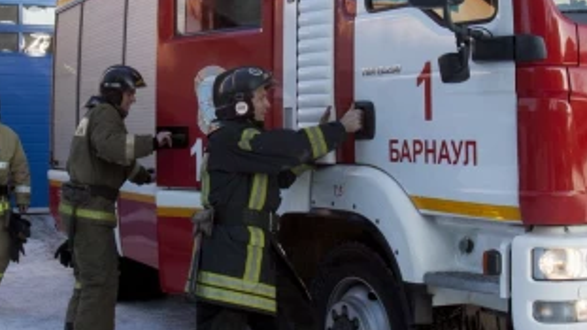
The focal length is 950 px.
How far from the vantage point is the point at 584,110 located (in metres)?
3.33

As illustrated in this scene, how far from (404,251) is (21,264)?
20.7 ft

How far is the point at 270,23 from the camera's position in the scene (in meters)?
4.87

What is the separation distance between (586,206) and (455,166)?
0.57 meters

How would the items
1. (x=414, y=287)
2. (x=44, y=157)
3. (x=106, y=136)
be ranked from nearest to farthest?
(x=414, y=287), (x=106, y=136), (x=44, y=157)

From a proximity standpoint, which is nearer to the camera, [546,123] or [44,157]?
[546,123]

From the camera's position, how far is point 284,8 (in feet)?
15.6

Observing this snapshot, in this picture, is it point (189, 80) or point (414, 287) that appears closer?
point (414, 287)

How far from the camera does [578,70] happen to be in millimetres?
3341

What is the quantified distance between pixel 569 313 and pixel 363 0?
1691 millimetres

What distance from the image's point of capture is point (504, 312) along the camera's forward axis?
3516 millimetres

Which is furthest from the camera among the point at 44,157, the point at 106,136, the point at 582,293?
the point at 44,157

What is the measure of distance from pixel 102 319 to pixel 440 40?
113 inches

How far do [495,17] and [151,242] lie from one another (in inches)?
124

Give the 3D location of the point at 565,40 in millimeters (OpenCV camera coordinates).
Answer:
(972, -446, 3347)

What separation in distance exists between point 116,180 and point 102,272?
0.55 m

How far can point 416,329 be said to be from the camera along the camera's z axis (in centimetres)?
398

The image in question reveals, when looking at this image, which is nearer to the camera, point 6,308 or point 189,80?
point 189,80

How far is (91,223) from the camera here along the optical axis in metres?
5.68

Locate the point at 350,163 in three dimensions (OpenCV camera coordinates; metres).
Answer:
(0.26, -0.01, 4.35)

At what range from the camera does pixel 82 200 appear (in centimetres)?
569

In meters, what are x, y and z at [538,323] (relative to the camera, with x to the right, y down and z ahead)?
(0.86, 0.55, 3.30)

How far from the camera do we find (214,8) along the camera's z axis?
17.6 ft
